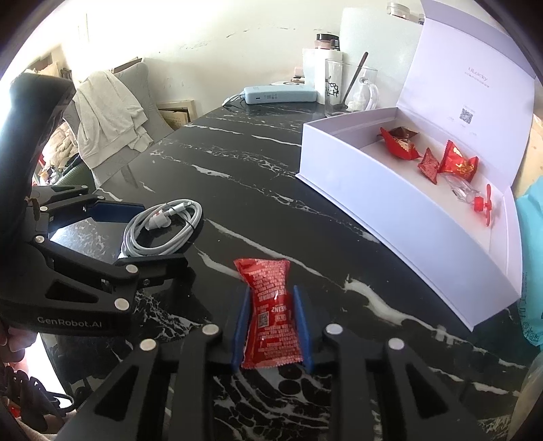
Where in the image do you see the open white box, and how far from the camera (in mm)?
(390, 217), 137 mm

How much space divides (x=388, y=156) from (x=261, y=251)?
0.708ft

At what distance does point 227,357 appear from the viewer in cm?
6.6

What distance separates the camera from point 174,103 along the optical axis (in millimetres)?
788

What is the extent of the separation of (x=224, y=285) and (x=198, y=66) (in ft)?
2.914

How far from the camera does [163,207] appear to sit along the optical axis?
6.73 inches

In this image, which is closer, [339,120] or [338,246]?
[338,246]

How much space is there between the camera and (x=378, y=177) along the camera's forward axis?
0.423 ft

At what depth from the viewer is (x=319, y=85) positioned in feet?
1.155

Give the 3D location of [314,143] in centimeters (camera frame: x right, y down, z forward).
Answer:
(3.7, -7.8, 16.3)

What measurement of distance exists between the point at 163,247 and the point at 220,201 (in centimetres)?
6.8

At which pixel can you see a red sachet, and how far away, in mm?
(272, 312), 110 mm

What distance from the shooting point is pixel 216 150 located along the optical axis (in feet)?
0.812

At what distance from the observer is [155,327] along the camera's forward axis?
116 mm

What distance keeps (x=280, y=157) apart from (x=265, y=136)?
63 millimetres

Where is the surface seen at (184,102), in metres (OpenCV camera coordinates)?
(-0.391, -0.607, 0.760)

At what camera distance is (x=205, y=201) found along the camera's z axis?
0.618 feet

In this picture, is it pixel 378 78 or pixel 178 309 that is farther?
pixel 378 78
